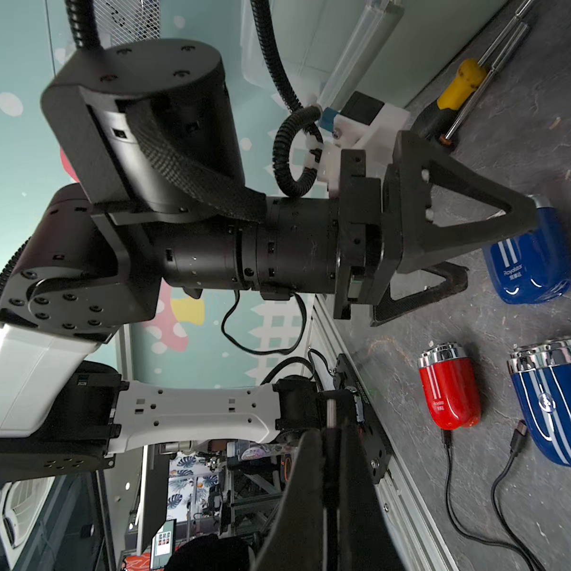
Prompt: how far ahead of the gripper tips is the blue shaver at (566, 395) along its axis
Report lengths in m.
Response: 0.081 metres.

Prompt: How far must I translate sideways so my jaws align with the blue shaver at (566, 395)? Report lengths in m.
Response: Right 0.144 metres.

